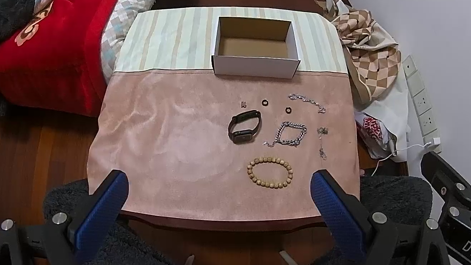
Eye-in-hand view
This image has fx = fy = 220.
Which side edge, left or right, would the pink suede-like cloth near (162, 123) leave the frame through if it took the shortest horizontal path out? Answer: left
Suppose the lens faces south horizontally: is the pink suede-like cloth near (162, 123) more to the east or west of the image centre? Answer: east
